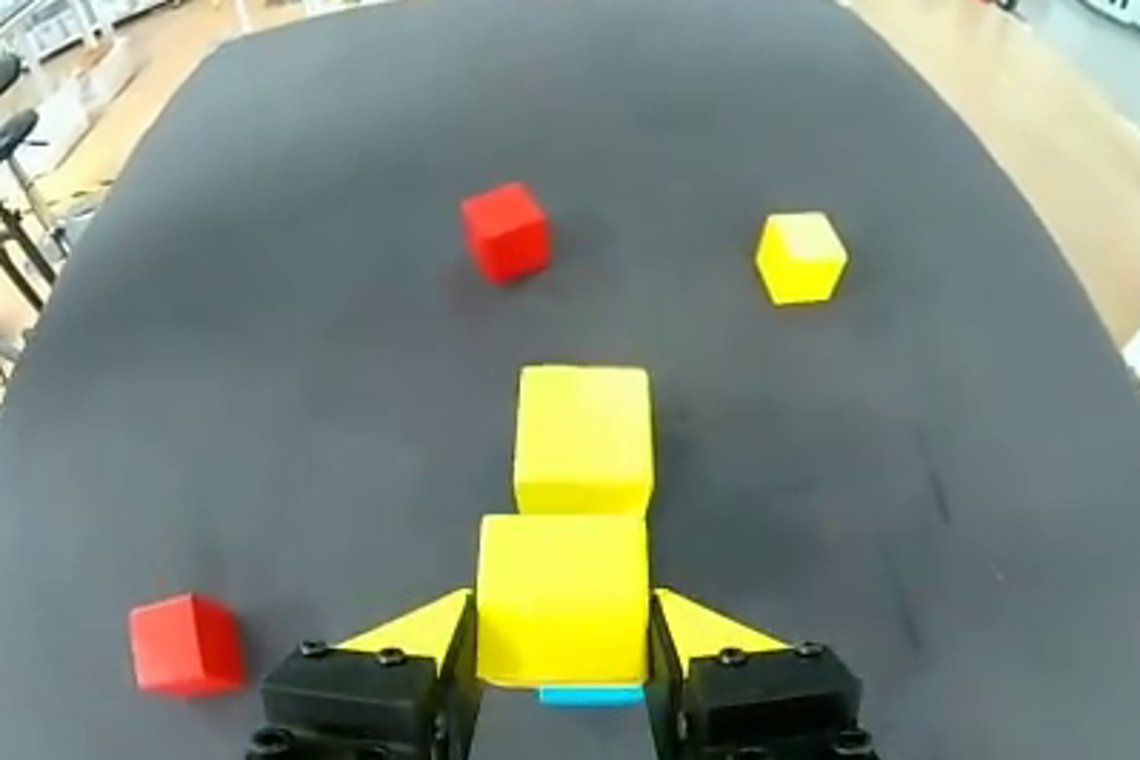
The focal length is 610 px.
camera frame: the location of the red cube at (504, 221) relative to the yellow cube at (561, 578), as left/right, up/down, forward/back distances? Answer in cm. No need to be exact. 3 centimetres to the left, 10 centimetres up, 16 centimetres forward.
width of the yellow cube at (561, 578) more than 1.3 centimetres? Yes.
